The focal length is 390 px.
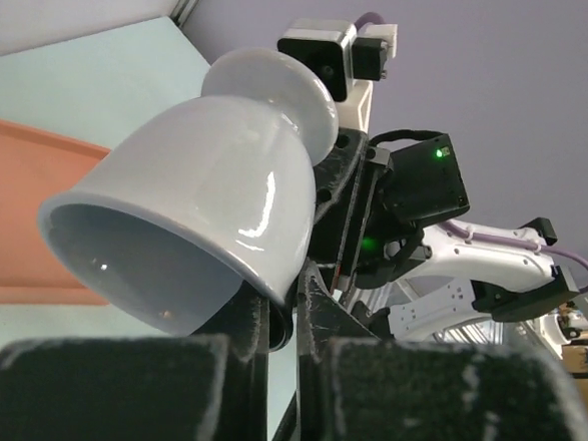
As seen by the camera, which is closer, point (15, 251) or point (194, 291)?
point (194, 291)

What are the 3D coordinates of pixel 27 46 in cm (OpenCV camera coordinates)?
(-42.6, -27.8, 61.4)

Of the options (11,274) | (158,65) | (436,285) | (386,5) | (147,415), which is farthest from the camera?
(436,285)

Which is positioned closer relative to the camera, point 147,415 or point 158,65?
point 147,415

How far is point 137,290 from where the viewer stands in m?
0.150

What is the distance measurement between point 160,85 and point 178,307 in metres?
0.710

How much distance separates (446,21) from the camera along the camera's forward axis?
2.307 ft

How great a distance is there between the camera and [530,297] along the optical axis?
456 millimetres

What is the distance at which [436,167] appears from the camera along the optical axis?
0.280m

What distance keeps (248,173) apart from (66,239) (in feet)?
0.214

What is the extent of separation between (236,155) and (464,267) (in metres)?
0.348

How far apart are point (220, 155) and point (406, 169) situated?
0.200 meters

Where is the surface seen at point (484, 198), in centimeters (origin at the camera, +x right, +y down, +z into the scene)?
(41.1, -4.7, 84.5)

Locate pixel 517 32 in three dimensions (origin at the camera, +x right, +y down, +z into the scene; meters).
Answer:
(0.384, -0.323, 0.670)

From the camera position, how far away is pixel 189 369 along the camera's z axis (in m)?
0.033

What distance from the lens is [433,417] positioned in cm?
3.1

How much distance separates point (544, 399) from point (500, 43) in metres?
0.809

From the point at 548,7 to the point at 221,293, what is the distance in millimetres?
752

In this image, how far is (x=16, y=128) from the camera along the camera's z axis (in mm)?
514

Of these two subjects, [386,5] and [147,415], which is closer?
[147,415]

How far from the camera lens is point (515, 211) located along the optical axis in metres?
0.832

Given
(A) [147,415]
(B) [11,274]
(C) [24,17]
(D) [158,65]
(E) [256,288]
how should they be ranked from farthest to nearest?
(D) [158,65]
(C) [24,17]
(B) [11,274]
(E) [256,288]
(A) [147,415]

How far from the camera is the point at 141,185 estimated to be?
10.4 cm
